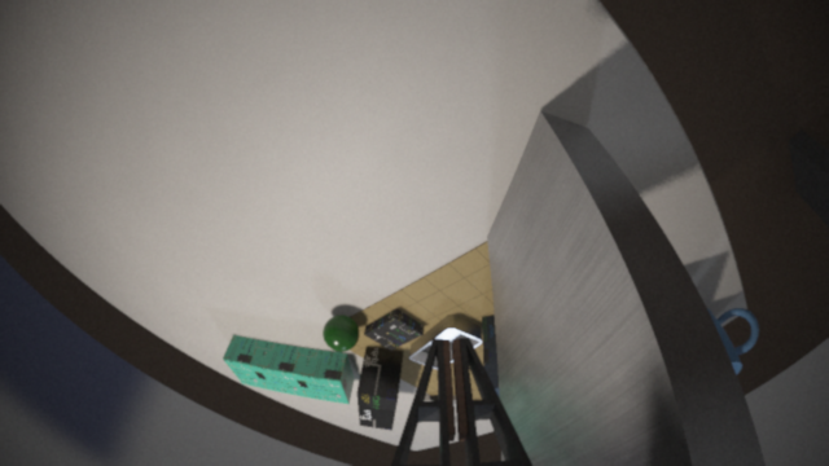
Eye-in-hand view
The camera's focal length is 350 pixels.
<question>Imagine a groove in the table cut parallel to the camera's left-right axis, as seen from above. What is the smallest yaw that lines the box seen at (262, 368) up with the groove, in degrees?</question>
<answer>Roughly 0°</answer>
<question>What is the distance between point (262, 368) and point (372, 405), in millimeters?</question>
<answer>Roughly 152 mm</answer>
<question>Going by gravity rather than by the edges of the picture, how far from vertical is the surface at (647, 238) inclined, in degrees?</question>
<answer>Roughly 0°</answer>
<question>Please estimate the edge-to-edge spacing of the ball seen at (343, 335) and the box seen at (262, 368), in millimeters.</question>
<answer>Roughly 60 mm</answer>
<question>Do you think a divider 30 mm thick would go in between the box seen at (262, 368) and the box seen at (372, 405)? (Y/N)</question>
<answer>N</answer>
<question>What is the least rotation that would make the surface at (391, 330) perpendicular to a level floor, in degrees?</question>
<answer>Roughly 90°</answer>
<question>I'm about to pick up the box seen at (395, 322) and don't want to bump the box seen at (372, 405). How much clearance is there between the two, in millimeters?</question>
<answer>Roughly 19 mm</answer>
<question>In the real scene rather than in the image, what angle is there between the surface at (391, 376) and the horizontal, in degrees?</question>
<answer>Roughly 90°</answer>
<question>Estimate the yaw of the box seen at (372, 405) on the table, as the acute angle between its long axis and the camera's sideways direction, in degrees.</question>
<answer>Roughly 84°</answer>
